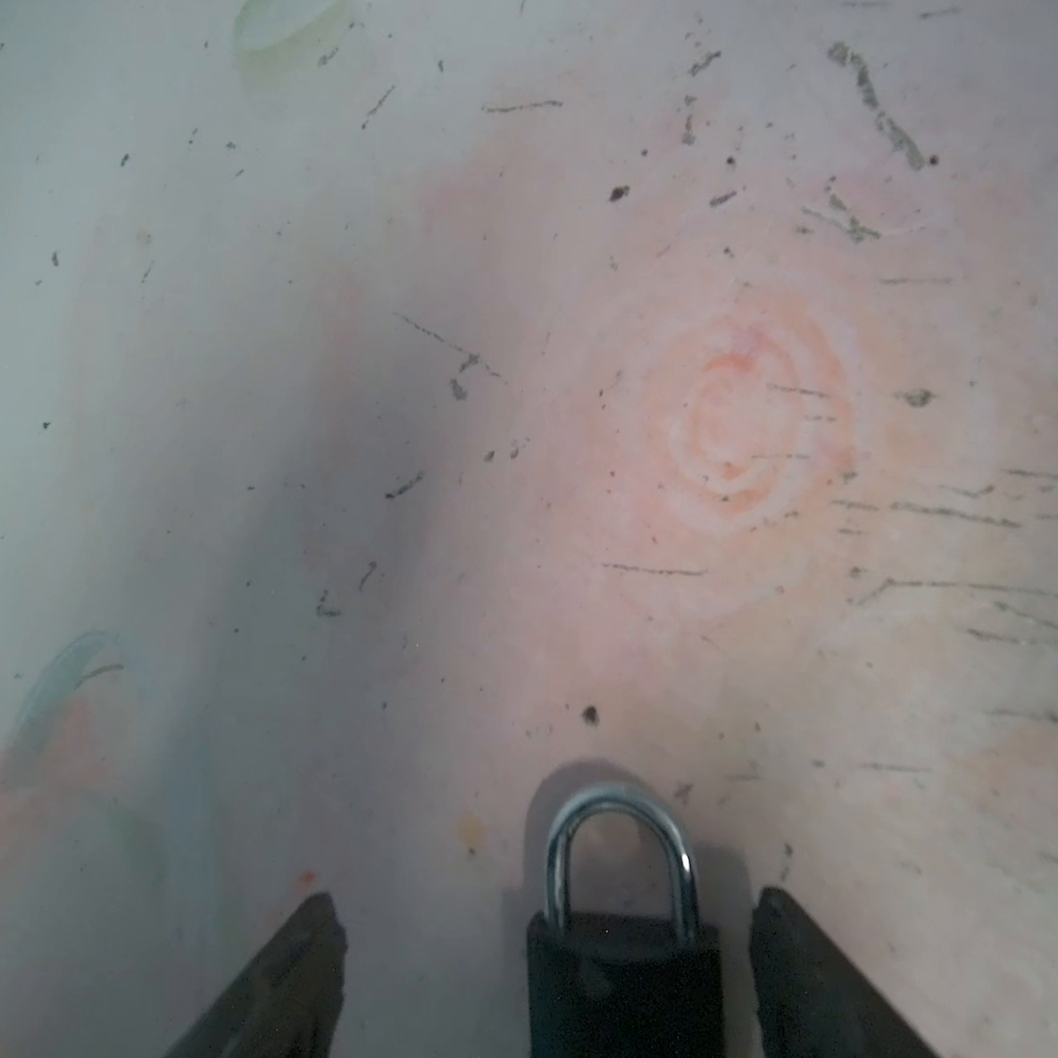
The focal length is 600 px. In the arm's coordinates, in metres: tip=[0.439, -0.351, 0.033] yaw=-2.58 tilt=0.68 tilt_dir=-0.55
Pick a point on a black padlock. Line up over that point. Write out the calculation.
Black padlock: at (621, 983)
Spot straight below the gripper: (561, 890)
Error right in the image ≈ 0.013 m
Error up in the image ≈ -0.009 m
Image right, in the arm's axes = (cos(yaw), sin(yaw)) = (cos(-2.58), sin(-2.58)) = (-0.846, -0.533)
Image up, in the arm's axes = (-sin(yaw), cos(yaw)) = (0.533, -0.846)
Move = error right × image right + error up × image up = 0.013 × (-0.846, -0.533) + (-0.009) × (0.533, -0.846) = (-0.016, 0.001) m
New position = tip + move = (0.439, -0.351) + (-0.016, 0.001) = (0.423, -0.350) m
Distance to move = √((-0.016)² + 0.001²) = 0.016 m
Lined up before moving (within 0.02 m)? 0.016 < 0.02, so yes
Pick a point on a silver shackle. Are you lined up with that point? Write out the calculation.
Silver shackle: at (617, 845)
Spot straight below the gripper: (561, 890)
Error right in the image ≈ 0.010 m
Error up in the image ≈ 0.006 m
Image right, in the arm's axes = (cos(yaw), sin(yaw)) = (cos(-2.58), sin(-2.58)) = (-0.846, -0.533)
Image up, in the arm's axes = (-sin(yaw), cos(yaw)) = (0.533, -0.846)
Move = error right × image right + error up × image up = 0.010 × (-0.846, -0.533) + 0.006 × (0.533, -0.846) = (-0.005, -0.010) m
New position = tip + move = (0.439, -0.351) + (-0.005, -0.010) = (0.434, -0.361) m
Distance to move = √((-0.005)² + (-0.010)²) = 0.011 m
Lined up (within 0.02 m)? 0.011 < 0.02, so yes
